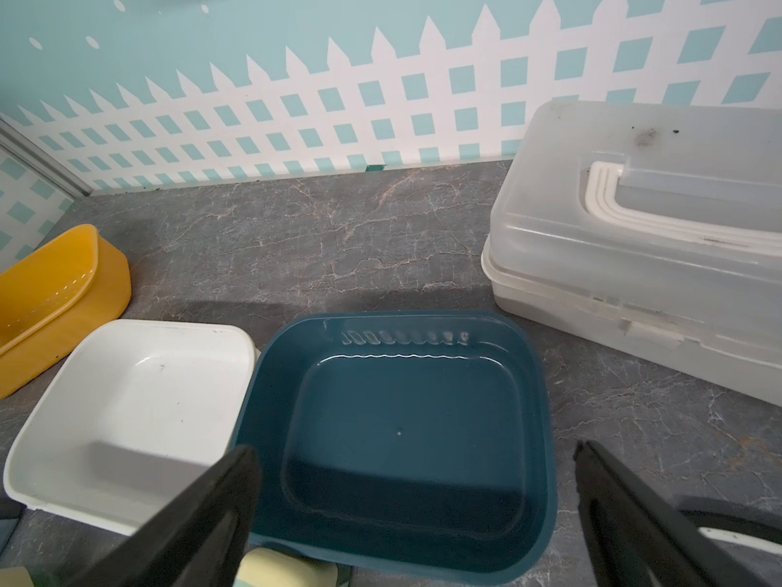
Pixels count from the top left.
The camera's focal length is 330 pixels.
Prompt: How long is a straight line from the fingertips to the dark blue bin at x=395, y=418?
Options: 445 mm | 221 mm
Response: 221 mm

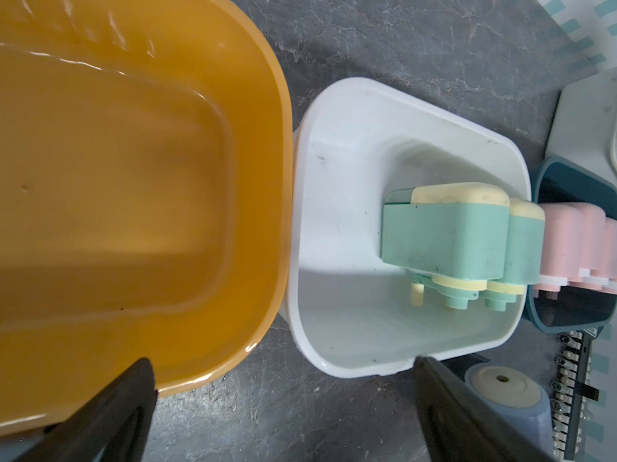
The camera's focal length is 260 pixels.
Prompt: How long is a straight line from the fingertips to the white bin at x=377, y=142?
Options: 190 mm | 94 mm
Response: 190 mm

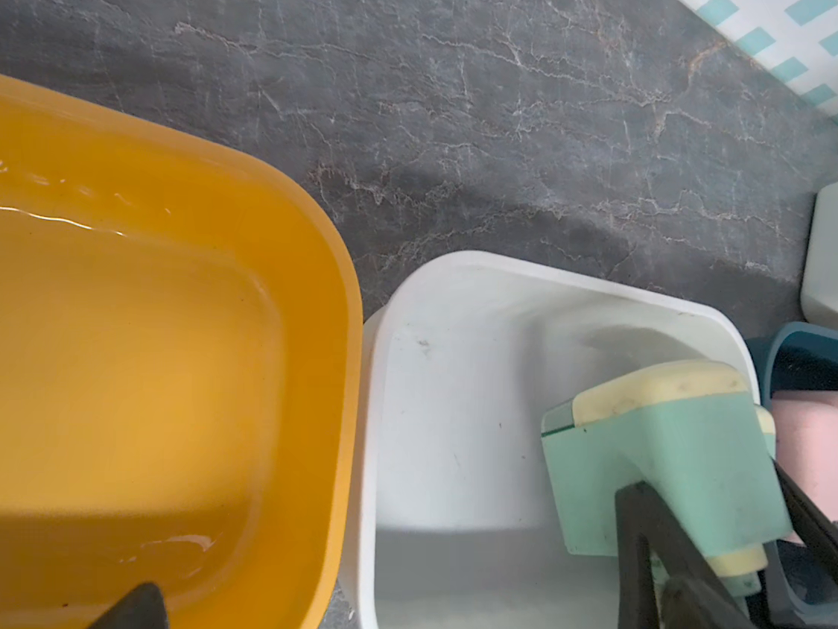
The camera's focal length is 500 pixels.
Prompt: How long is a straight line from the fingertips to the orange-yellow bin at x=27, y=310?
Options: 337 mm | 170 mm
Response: 170 mm

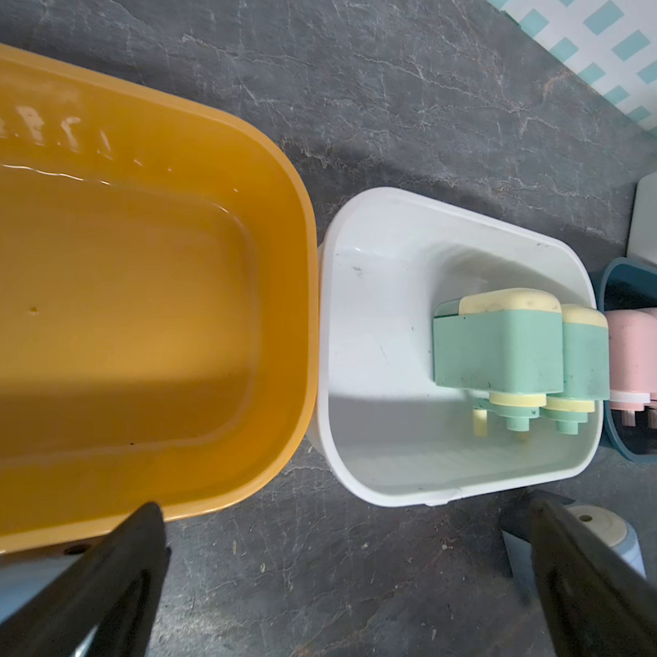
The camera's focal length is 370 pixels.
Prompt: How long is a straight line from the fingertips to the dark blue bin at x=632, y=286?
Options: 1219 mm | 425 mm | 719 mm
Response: 425 mm

